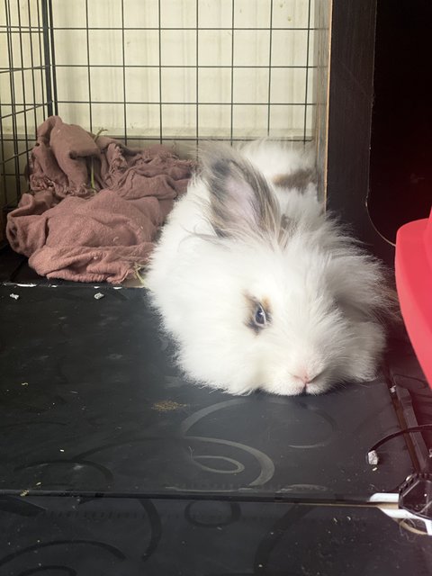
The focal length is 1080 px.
**I'm about to grab the white rabbit. How wide is it?**
Approx. 15.6 centimeters

**What's the camera depth reading for the brown fleece blanket?**
Approx. 119.0 centimeters

